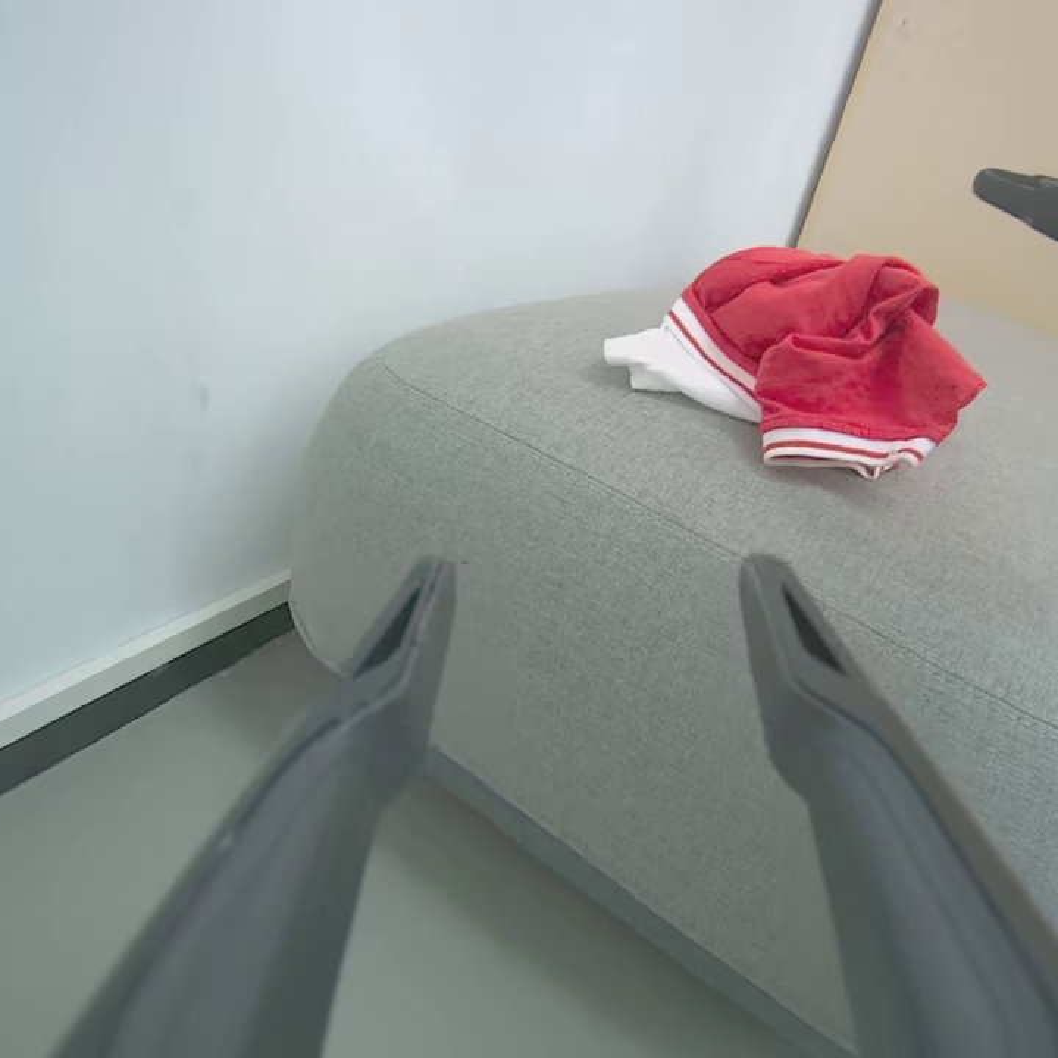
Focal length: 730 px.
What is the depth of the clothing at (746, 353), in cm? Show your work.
True size ≈ 20.0 cm
Endpoints: (608, 340), (979, 377)
Size in the image = √((979 - 608)² + (377 - 340)²) = 373 px
Depth = focal length · true size / size in the image = 730 · 20.0 / 373 = 39.1 cm
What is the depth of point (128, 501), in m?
0.46
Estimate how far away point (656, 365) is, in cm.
41.5
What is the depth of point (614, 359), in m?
0.42
